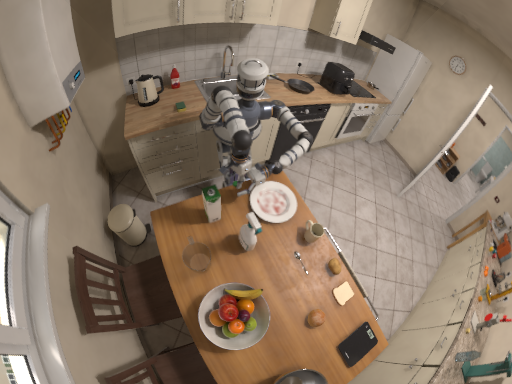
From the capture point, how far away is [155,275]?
3.402 feet

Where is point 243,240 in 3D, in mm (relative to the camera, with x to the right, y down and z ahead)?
(-57, 220, 871)

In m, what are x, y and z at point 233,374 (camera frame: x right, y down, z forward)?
(-0.097, 0.785, 0.581)

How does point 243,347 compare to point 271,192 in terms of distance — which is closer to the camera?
point 243,347

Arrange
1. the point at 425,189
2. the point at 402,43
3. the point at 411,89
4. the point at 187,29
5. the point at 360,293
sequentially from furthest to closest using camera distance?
the point at 425,189 → the point at 411,89 → the point at 402,43 → the point at 187,29 → the point at 360,293

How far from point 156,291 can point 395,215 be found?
2.796m

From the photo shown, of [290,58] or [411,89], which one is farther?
[411,89]

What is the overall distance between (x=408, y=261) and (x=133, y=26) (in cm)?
341.6

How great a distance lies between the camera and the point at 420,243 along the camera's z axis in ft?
6.530

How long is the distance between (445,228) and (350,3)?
3590 millimetres

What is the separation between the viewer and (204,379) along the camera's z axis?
2.379 ft

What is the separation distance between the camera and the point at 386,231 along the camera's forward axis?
202.3 cm

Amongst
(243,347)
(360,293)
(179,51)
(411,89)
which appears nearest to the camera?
(243,347)

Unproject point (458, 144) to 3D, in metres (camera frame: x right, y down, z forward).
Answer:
(4.719, -1.107, 2.711)

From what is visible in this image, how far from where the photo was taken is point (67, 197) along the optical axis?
0.843 meters

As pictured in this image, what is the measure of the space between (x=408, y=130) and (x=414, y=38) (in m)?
1.691

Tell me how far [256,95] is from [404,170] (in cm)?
328.2

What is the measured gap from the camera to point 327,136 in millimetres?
2327

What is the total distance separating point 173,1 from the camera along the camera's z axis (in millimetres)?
701

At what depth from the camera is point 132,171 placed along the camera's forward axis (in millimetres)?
1963

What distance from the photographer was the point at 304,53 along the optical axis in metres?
1.764

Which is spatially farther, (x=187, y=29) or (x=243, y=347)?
(x=187, y=29)

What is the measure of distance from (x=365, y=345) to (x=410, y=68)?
3160mm
